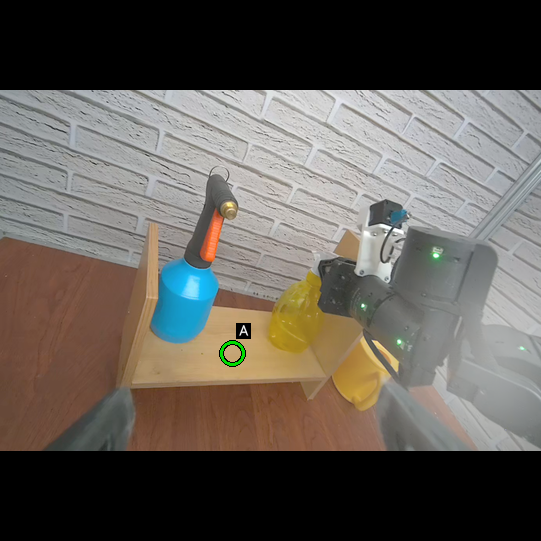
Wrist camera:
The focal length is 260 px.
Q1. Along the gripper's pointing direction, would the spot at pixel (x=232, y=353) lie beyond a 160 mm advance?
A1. yep

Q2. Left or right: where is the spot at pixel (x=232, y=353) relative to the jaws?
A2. left

